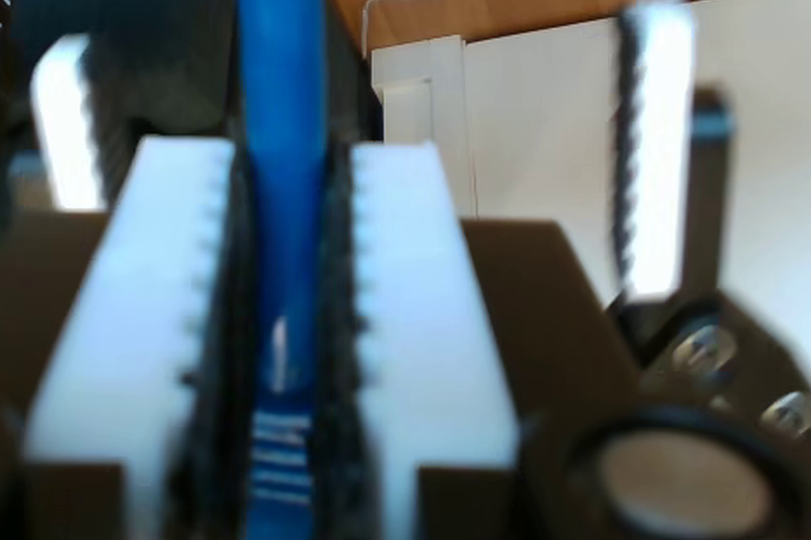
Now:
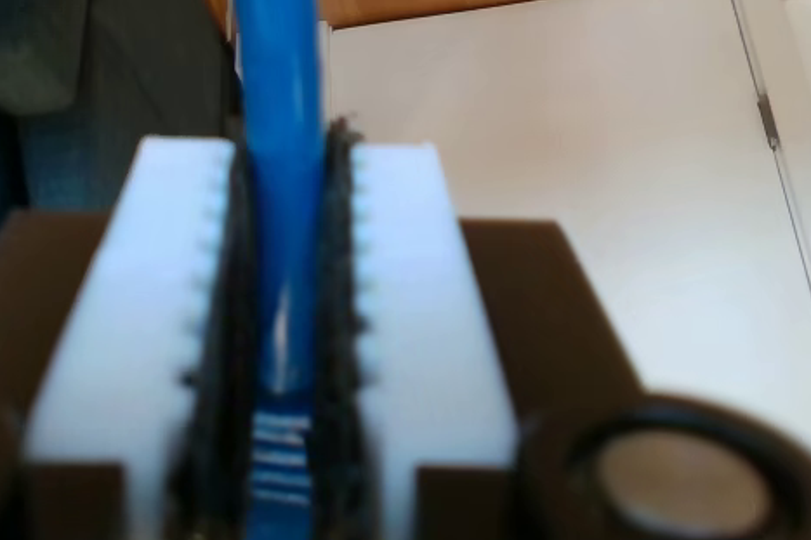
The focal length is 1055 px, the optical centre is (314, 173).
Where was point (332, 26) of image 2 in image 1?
[466, 40]
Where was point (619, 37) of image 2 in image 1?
[762, 39]
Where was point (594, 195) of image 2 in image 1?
[739, 200]
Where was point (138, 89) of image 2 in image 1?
hidden
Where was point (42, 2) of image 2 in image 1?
[192, 27]
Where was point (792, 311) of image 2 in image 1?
out of view
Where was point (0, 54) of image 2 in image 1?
[156, 77]
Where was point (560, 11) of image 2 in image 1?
[698, 15]
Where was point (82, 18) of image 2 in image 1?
[227, 40]
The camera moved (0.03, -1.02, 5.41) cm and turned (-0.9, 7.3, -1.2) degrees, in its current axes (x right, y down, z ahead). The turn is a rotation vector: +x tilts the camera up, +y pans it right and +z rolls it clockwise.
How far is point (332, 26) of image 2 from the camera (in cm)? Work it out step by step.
In image 1: (466, 40)
Lens distortion: small
With the camera's turn undone = (466, 40) rotated by (0.9, -7.3, 1.2) degrees = (334, 26)
Shift in x = 334 - 332 = 2 px, too small to triangulate
Depth by eye ≈ 237.8 cm
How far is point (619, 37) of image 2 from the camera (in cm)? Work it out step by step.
In image 1: (762, 39)
Lens distortion: small
With the camera's turn undone = (762, 39) rotated by (0.9, -7.3, 1.2) degrees = (614, 36)
Shift in x = 614 - 619 = -5 px, too small to triangulate
Depth by eye ≈ 219.7 cm
